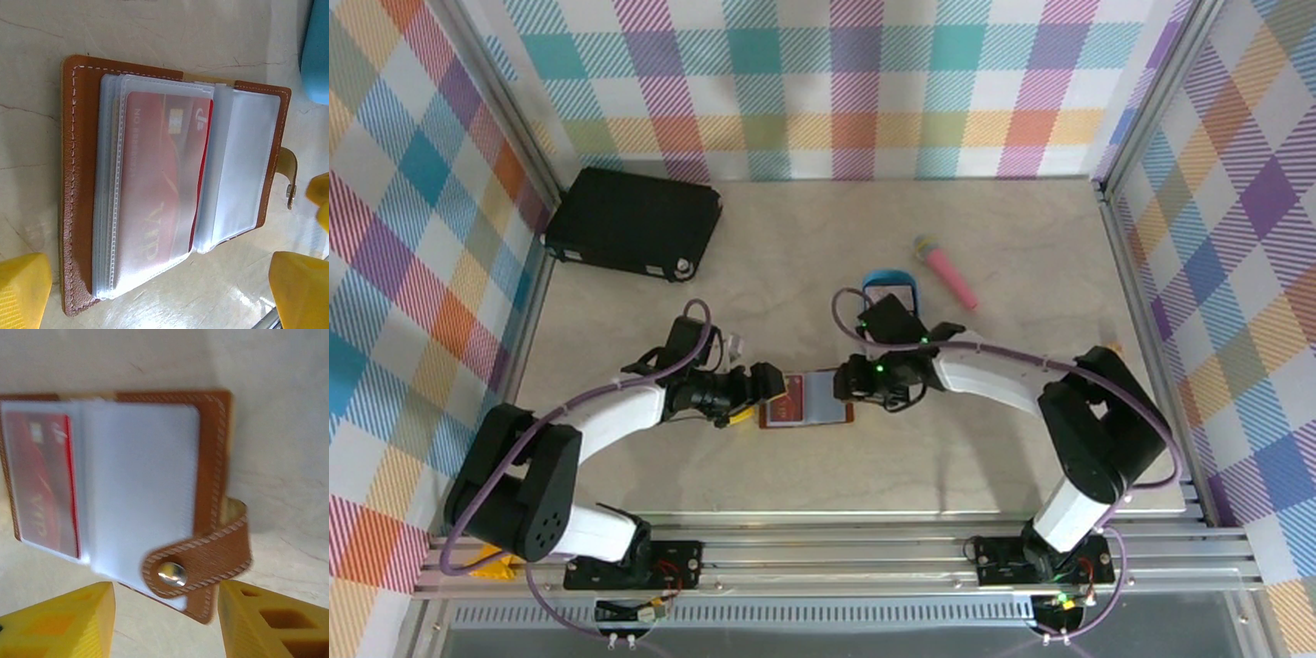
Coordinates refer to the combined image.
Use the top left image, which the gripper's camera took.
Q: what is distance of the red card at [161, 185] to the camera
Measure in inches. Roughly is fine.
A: About 5in.
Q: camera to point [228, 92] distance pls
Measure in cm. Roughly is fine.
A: 14cm from the camera.
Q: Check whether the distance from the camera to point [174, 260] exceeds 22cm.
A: no
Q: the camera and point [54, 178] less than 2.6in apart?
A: no
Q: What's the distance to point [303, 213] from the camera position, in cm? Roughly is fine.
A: The camera is 32cm from point [303, 213].
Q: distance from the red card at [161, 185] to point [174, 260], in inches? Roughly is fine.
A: It's about 2in.
